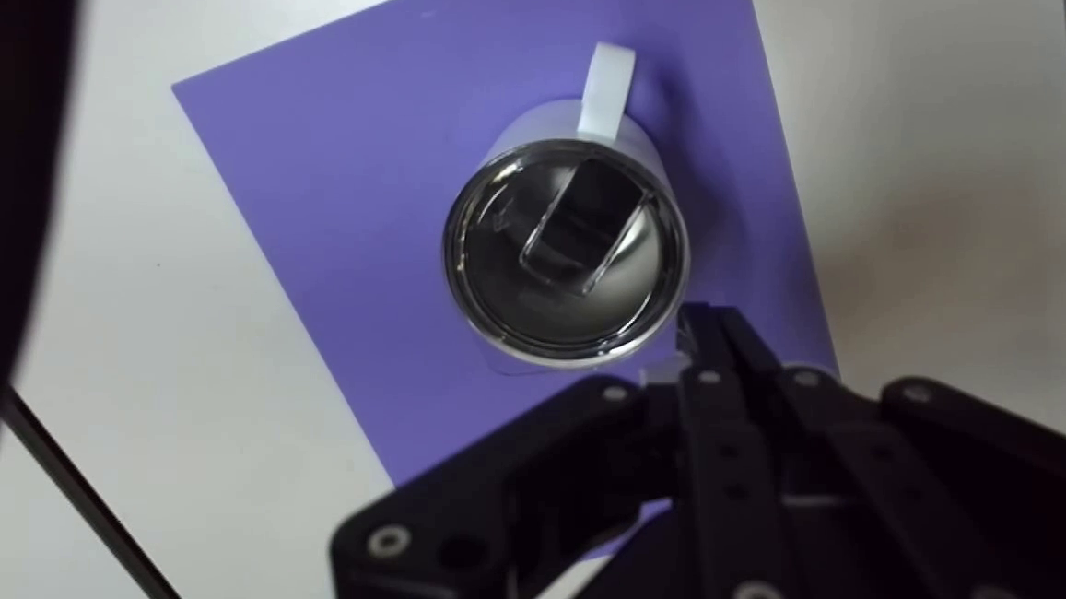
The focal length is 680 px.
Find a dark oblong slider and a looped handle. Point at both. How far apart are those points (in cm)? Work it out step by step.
Dark oblong slider: at (591, 214), depth ≈ 23.5 cm
Looped handle: at (608, 91), depth ≈ 23.1 cm
Gap in the image plane ≈ 4.2 cm
Depth gap = 23.5 - 23.1 = 0.4 cm
Total distance = √(gap in the image plane² + depth gap²) = √(4.2² + 0.4²) = 4.2 cm
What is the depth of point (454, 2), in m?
0.300
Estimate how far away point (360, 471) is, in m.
0.398
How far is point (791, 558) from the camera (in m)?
0.076
